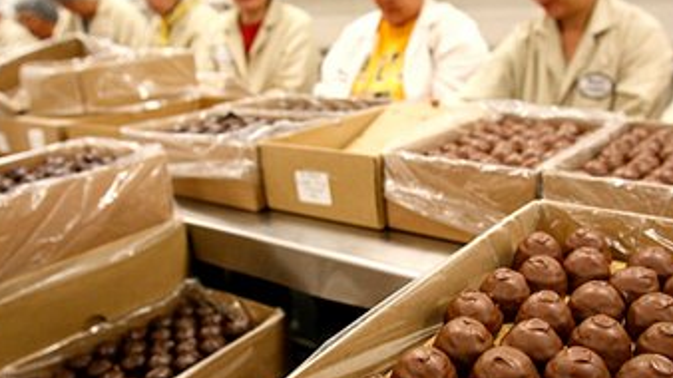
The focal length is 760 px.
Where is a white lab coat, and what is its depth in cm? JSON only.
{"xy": [423, 56], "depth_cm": 224.2}
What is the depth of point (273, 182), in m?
1.301
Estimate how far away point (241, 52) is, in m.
2.868
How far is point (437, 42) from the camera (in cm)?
224.0
